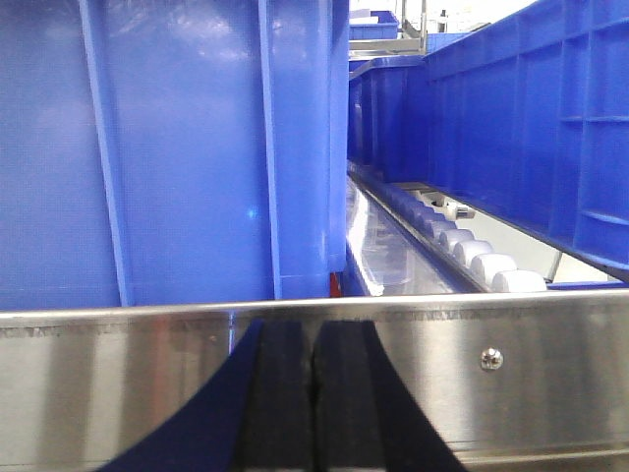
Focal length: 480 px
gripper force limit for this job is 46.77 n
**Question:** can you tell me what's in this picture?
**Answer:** dark gripper fingers in front of a shiny metal rail, with big blue plastic bins or panels behind it and a row of white rollers on the right.

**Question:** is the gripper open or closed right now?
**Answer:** looks closed

**Question:** Which is nearer to the camera, would you say: pixel (502,413) or pixel (441,88)?
**Answer:** Pixel (502,413)

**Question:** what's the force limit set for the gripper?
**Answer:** 46.77 n

**Question:** What distance separates the steel shelf rail near (491,394) from the camera?
**Answer:** 20.3cm

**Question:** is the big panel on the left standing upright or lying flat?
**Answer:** standing upright

